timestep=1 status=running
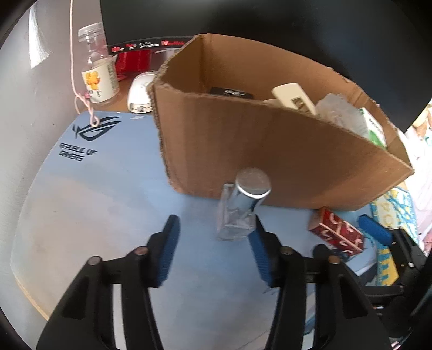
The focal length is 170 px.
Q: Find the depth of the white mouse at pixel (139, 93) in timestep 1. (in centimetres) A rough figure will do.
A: 20 centimetres
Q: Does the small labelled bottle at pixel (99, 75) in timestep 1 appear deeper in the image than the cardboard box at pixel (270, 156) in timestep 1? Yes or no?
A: yes
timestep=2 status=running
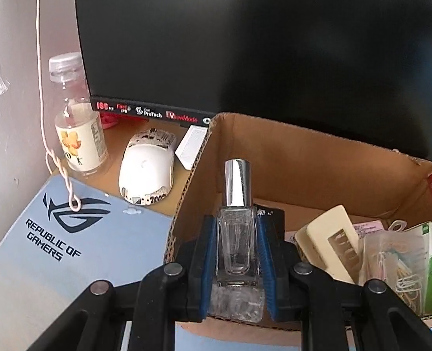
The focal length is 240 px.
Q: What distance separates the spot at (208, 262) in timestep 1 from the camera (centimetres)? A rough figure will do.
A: 12 centimetres
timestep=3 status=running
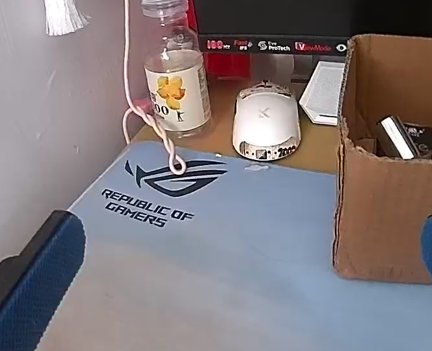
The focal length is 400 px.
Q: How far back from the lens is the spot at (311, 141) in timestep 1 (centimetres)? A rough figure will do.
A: 7 centimetres
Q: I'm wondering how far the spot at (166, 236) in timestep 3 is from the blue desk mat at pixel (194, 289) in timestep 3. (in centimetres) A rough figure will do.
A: 6 centimetres
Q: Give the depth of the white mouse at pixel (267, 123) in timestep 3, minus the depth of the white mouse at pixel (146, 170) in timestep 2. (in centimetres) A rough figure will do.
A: 10 centimetres
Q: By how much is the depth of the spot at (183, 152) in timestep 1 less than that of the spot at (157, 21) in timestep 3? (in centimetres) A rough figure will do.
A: 24 centimetres
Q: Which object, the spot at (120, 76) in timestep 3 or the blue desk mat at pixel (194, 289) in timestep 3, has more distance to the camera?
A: the spot at (120, 76) in timestep 3
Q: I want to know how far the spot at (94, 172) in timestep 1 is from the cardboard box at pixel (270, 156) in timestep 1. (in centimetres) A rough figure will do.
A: 18 centimetres
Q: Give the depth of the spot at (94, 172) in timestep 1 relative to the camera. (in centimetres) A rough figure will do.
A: 15 centimetres
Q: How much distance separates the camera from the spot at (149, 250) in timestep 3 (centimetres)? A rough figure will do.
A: 29 centimetres
